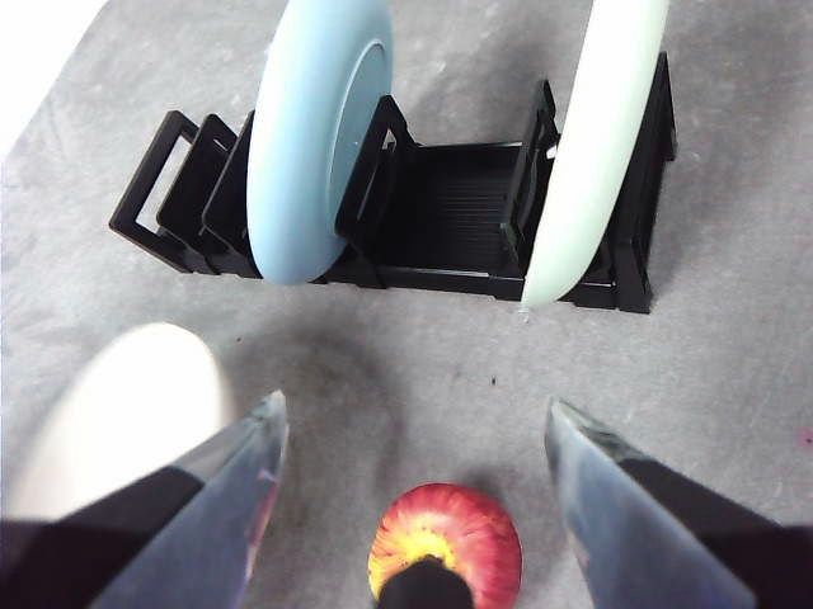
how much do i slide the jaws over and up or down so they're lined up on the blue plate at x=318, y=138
left by 48 millimeters and up by 46 millimeters

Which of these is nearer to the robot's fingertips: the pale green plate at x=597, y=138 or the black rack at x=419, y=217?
the pale green plate

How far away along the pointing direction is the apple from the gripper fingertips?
~86 millimeters

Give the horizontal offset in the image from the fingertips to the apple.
right by 13 millimeters

